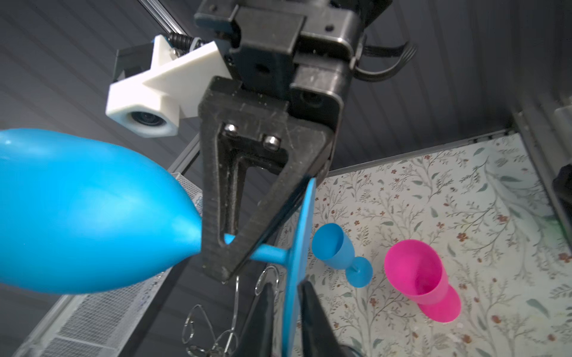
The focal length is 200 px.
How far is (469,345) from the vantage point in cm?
34.2

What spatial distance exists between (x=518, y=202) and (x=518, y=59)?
11.60 inches

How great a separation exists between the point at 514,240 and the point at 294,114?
537mm

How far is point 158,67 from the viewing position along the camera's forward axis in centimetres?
11.7

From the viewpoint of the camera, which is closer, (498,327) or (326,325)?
(326,325)

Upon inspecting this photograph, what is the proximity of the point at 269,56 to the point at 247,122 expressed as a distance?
0.028 meters

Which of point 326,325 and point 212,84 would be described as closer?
point 326,325

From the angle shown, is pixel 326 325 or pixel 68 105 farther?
pixel 68 105

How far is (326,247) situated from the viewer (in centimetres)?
49.6

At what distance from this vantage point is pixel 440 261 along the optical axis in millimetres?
297

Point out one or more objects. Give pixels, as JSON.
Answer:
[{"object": "blue wine glass", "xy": [77, 210]}]

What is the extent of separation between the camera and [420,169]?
0.594 meters

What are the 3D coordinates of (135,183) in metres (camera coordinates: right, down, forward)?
(-0.072, 0.002, 0.096)

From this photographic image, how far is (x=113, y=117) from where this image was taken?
12.2 centimetres

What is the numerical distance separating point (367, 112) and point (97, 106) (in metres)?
0.748

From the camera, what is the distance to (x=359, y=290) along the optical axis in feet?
1.653

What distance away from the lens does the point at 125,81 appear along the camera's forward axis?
121 mm

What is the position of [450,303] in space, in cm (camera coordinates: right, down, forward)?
(31.7, 22.6, 38.4)
